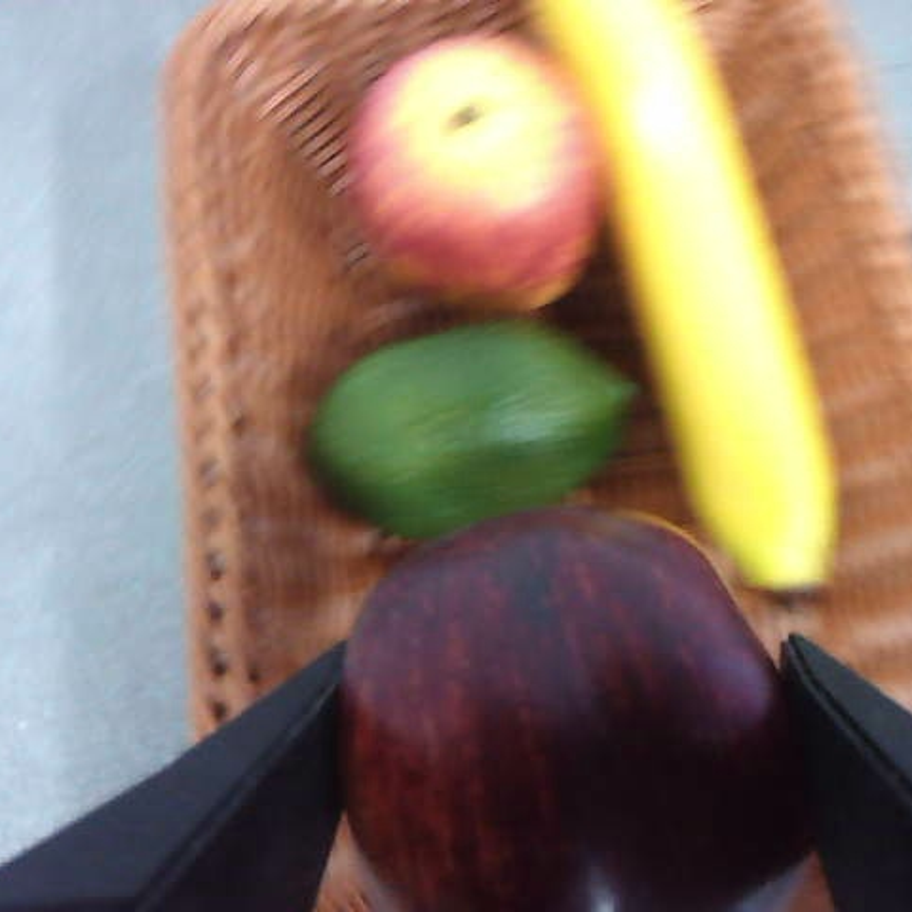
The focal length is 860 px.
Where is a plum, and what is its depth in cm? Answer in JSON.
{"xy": [572, 715], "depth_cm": 9.0}
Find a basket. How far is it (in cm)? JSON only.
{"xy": [238, 380], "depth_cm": 22.3}
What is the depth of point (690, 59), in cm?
24.3
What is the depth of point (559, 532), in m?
0.107
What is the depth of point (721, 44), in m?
0.268
